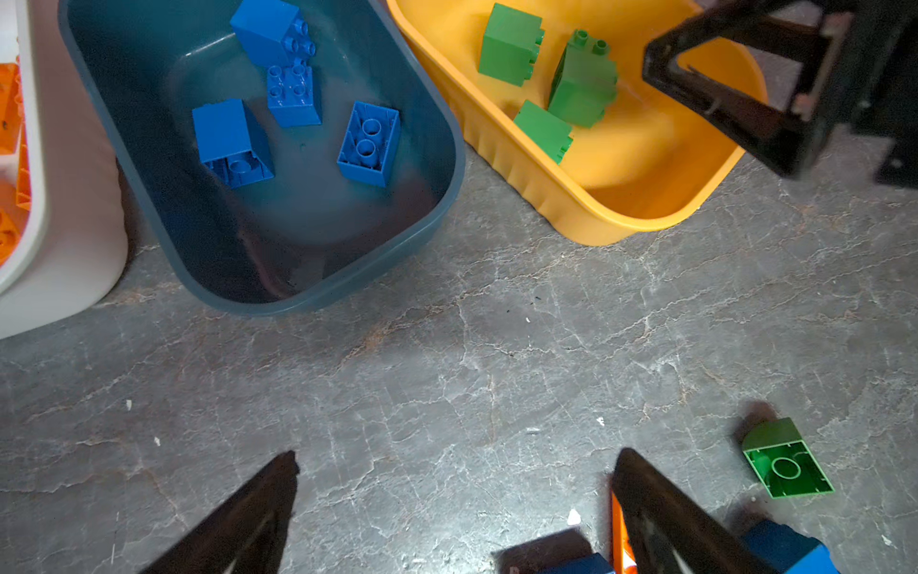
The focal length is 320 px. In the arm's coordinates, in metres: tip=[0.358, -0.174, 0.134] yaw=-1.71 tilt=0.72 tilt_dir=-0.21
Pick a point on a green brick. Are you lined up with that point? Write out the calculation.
Green brick: at (788, 464)
Where the gripper would land if lowered straight down: (440, 417)
Offset right in the picture ≈ 0.223 m
Offset up in the picture ≈ -0.027 m
Picture right, in the arm's axes = (cos(yaw), sin(yaw)) = (cos(-1.71), sin(-1.71)) = (-0.139, -0.990)
Picture up, in the arm's axes = (-sin(yaw), cos(yaw)) = (0.990, -0.139)
Move = offset right · picture right + offset up · picture up = 0.223 · (-0.139, -0.990) + (-0.027) · (0.990, -0.139) = (-0.058, -0.217) m
Target = tip + move = (0.358, -0.174) + (-0.058, -0.217) = (0.300, -0.391) m
Distance to move = √((-0.058)² + (-0.217)²) = 0.225 m
Lined up (within 0.02 m)? 0.225 ≥ 0.02, so no
